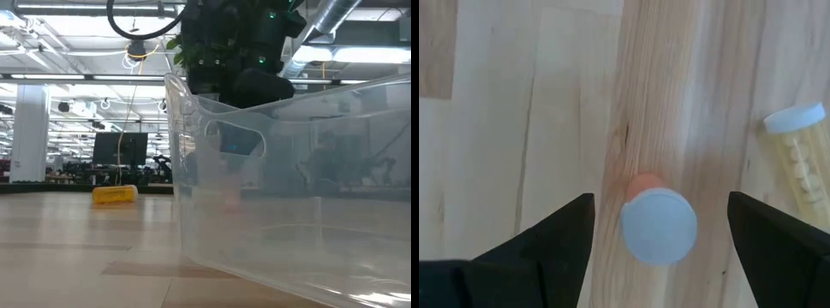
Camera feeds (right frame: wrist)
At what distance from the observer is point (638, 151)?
6.13 inches

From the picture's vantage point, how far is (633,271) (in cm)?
16.0

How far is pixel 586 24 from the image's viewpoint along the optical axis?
0.495 feet

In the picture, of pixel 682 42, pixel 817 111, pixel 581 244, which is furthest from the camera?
pixel 682 42

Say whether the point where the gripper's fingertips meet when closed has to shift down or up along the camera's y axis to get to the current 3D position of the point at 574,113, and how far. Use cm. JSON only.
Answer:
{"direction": "up", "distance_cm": 4.1}

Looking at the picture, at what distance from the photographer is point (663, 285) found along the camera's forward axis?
6.34 inches

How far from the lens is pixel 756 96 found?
0.154m

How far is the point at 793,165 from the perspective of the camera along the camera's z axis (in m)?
0.155

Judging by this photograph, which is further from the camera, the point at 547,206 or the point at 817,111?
the point at 547,206

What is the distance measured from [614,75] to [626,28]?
0.026 m

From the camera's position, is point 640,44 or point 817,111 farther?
point 640,44

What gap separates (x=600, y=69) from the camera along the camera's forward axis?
15.2cm

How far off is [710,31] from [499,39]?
115mm

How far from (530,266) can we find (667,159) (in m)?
0.107

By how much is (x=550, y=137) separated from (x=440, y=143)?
0.061 m

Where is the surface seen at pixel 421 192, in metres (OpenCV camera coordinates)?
(-0.114, 0.022, 0.157)

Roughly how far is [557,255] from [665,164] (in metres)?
0.092

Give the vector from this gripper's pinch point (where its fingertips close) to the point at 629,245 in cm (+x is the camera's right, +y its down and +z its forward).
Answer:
(-1.1, 1.2, -1.3)

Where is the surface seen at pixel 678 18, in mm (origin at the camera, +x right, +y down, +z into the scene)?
(30, -74, 151)

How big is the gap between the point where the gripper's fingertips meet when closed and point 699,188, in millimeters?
57

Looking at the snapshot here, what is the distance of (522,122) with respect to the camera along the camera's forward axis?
0.506 ft

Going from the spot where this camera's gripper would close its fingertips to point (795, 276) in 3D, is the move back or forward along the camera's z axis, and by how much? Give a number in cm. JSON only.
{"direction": "back", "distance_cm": 4.4}

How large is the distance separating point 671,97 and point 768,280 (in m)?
0.103

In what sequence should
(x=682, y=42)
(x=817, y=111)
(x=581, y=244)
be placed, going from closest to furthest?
(x=581, y=244), (x=817, y=111), (x=682, y=42)

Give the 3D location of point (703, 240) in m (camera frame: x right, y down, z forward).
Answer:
(0.046, 0.050, 0.159)

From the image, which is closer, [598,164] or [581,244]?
[581,244]

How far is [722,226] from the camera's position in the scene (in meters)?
0.159
